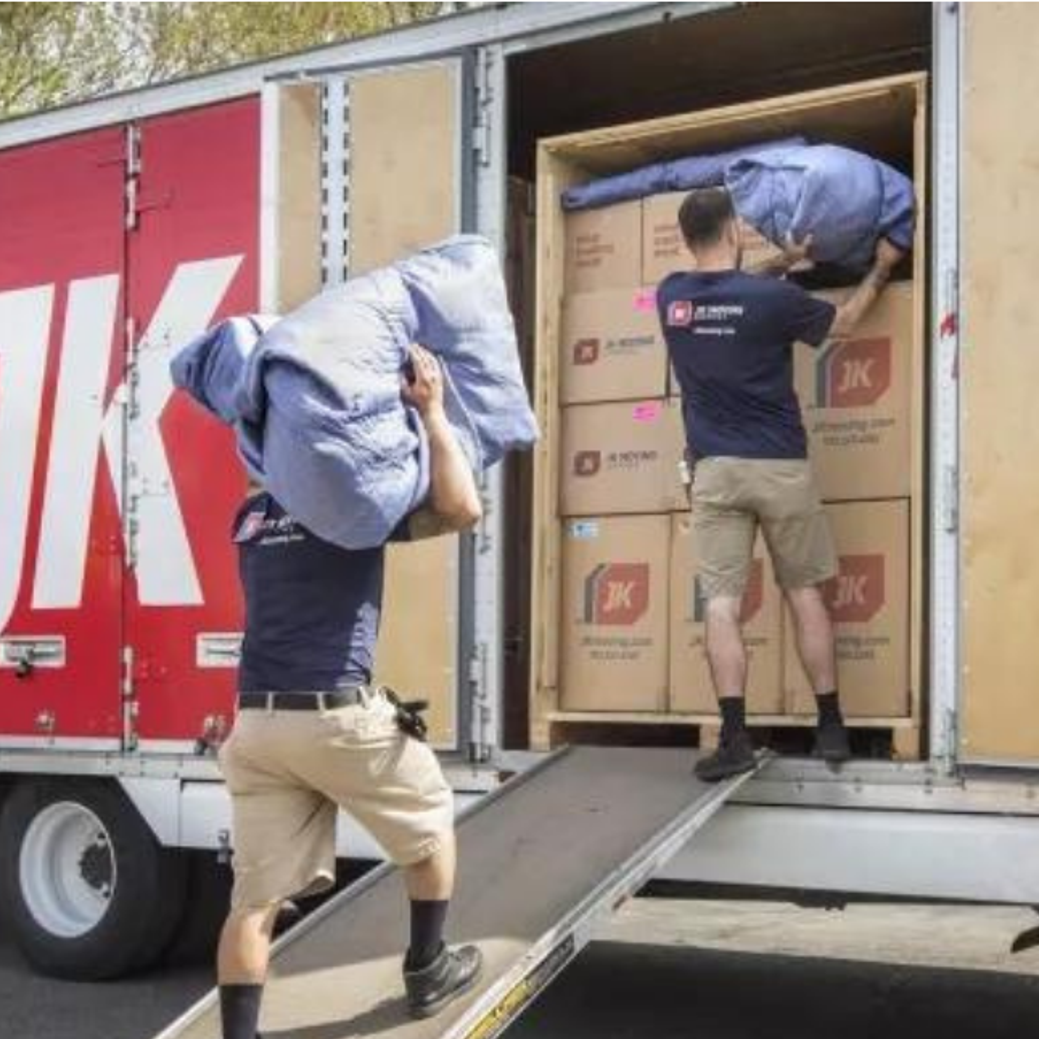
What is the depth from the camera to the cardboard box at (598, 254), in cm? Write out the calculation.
Opposite edges: (603, 206), (602, 290)
Actual size parallel to the image plane ≈ 29.1 cm
Apparent size = √((603 − 602)² + (290 − 206)²) = 84 px
Focal length ≈ 1690 px
Depth = focal length × actual size / apparent size = 1690 × 29.1 / 84 = 585.5 cm
